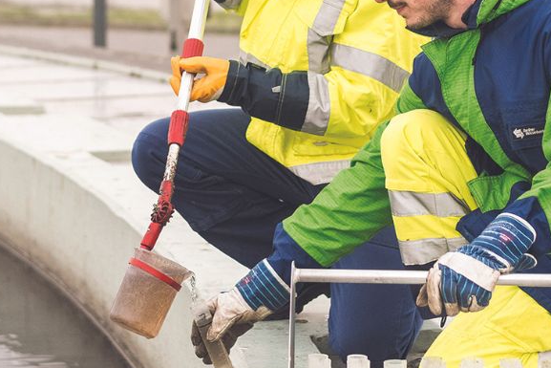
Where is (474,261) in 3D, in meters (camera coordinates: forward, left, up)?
(6.02, -0.38, -0.15)

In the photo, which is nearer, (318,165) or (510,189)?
(510,189)

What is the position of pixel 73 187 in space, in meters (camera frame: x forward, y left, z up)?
(12.90, 0.84, -0.02)

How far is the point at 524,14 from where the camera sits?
22.8 feet

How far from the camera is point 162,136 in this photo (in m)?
9.72

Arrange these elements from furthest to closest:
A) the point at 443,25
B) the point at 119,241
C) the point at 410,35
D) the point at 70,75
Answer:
1. the point at 70,75
2. the point at 119,241
3. the point at 410,35
4. the point at 443,25

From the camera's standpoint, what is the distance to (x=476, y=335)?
23.4ft

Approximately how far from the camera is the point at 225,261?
10356 millimetres

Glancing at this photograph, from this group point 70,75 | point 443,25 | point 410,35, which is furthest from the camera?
point 70,75

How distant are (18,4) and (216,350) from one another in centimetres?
4674

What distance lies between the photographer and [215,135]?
31.6 ft

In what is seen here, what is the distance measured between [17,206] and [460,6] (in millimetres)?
7856

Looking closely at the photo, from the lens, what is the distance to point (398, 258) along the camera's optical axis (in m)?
8.40

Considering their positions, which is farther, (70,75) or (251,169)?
(70,75)

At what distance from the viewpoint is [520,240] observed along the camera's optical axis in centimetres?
613

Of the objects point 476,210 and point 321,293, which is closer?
point 476,210

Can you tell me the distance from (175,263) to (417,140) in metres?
1.22

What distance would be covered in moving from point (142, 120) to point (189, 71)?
1002 cm

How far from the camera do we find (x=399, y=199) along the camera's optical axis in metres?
7.31

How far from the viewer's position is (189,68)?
848cm

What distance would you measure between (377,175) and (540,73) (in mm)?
764

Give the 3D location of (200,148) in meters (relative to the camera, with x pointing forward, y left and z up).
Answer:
(9.62, 0.23, 0.11)

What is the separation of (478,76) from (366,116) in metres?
1.53
